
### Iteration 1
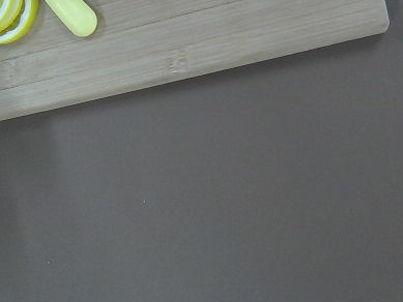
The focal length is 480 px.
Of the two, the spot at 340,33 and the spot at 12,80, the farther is the spot at 12,80.
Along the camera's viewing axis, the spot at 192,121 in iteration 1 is 35.2 cm out.

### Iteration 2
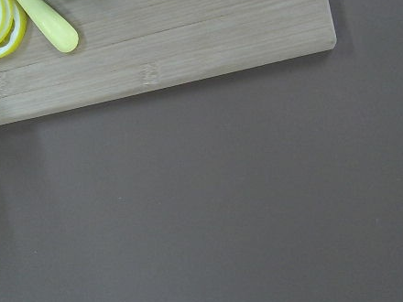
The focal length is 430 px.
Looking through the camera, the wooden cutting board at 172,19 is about 33.3 cm away.
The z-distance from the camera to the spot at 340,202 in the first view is 32.5 cm.
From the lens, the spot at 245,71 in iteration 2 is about 33.8 cm away.
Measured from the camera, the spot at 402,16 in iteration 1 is 31.4 cm away.
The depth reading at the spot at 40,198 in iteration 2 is 37.1 cm.
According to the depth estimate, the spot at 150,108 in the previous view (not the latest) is 36.0 cm from the camera.
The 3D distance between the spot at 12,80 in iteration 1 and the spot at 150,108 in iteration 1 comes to 10.9 cm.
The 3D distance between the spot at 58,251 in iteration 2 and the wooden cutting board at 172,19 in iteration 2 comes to 21.9 cm.
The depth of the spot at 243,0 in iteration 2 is 32.3 cm.
